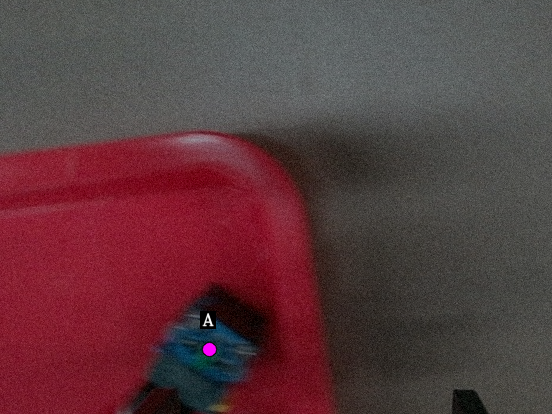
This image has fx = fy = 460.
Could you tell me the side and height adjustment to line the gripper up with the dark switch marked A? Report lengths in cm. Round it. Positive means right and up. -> -5, 1
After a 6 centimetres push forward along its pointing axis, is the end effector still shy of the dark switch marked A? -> Nope.
